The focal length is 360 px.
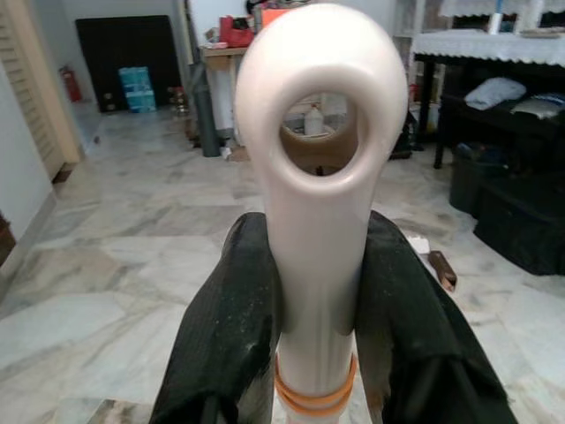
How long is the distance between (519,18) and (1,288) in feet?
7.424

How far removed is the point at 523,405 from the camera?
0.829 meters

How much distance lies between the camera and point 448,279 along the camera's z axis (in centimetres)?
114.0

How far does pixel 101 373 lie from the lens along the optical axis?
93.4 cm

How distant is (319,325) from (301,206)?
32 mm

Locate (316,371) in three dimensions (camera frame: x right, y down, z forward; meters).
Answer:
(0.008, 0.041, 0.092)

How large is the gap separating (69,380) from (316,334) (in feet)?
3.563

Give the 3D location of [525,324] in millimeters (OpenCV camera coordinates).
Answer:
(675, 318, 1011)

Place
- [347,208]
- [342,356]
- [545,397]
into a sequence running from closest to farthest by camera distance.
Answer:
1. [347,208]
2. [342,356]
3. [545,397]

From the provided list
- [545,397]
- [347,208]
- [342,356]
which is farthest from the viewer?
[545,397]

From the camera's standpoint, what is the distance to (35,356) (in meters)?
0.991

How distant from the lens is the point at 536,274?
46.97 inches

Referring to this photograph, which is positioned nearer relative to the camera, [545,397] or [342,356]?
[342,356]

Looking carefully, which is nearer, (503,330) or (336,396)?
(336,396)

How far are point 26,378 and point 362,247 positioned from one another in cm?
117.6

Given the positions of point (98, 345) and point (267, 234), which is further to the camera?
point (98, 345)

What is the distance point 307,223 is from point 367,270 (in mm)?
20

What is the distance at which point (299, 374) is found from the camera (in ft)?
0.306

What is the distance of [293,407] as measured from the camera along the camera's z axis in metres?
0.101

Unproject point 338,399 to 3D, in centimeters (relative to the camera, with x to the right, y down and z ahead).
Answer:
(1.5, 5.4, 10.3)

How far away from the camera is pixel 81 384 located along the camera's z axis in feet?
2.980

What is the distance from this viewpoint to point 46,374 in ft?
3.077

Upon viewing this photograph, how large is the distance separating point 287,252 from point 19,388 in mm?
1157
